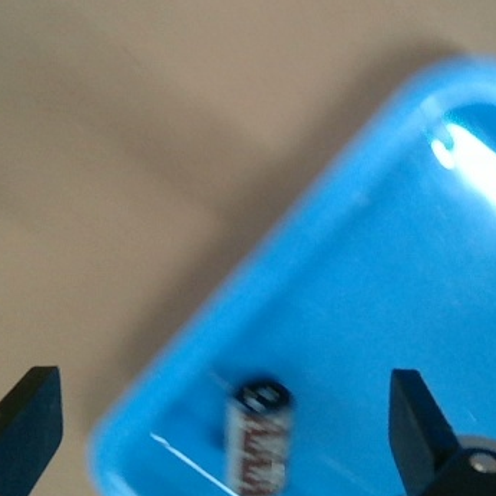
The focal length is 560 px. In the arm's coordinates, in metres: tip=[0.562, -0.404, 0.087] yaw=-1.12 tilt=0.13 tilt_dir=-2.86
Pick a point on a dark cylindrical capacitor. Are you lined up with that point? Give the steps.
Dark cylindrical capacitor: at (260, 411)
Going straight down, the gripper lands at: (237, 311)
Offset right in the picture ≈ 0.007 m
Offset up in the picture ≈ -0.054 m
Picture right, in the arm's axes = (cos(yaw), sin(yaw)) = (cos(-1.12), sin(-1.12)) = (0.436, -0.900)
Picture up, in the arm's axes = (-sin(yaw), cos(yaw)) = (0.900, 0.436)
Move = offset right × picture right + offset up × picture up = 0.007 × (0.436, -0.900) + (-0.054) × (0.900, 0.436) = (-0.046, -0.030) m
Target = tip + move = (0.562, -0.404) + (-0.046, -0.030) = (0.516, -0.434) m
Distance to move = √((-0.046)² + (-0.030)²) = 0.055 m
Lined up (within 0.02 m)? 0.055 ≥ 0.02, so no
